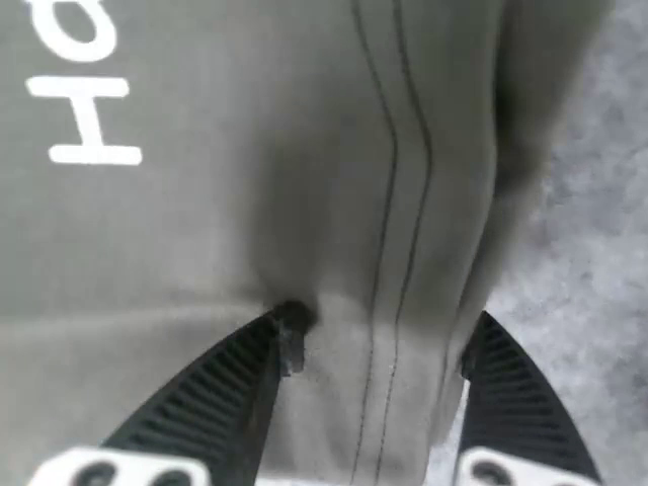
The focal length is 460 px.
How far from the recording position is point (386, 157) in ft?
0.347

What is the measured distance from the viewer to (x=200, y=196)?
4.38 inches

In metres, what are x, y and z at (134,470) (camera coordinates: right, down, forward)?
(-0.031, 0.036, 0.072)

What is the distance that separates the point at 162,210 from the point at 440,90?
0.232ft

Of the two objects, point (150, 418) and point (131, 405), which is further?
point (131, 405)

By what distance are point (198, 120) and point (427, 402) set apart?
0.108 m

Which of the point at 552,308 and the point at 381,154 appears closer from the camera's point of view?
the point at 381,154

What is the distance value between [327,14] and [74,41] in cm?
5.1

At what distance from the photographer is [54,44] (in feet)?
0.299

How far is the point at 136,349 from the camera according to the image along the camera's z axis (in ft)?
0.430

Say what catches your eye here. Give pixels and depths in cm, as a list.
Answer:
- olive shirt [305, 152]: 10.6 cm

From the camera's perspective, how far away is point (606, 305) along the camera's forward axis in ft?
0.440

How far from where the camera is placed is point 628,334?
0.461 feet

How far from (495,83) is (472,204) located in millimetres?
28

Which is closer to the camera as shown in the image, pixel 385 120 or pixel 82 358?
pixel 385 120

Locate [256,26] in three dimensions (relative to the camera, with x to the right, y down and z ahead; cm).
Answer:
(-1.5, -4.2, 9.0)

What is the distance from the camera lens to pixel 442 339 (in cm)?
13.2

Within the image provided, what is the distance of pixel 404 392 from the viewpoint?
145mm
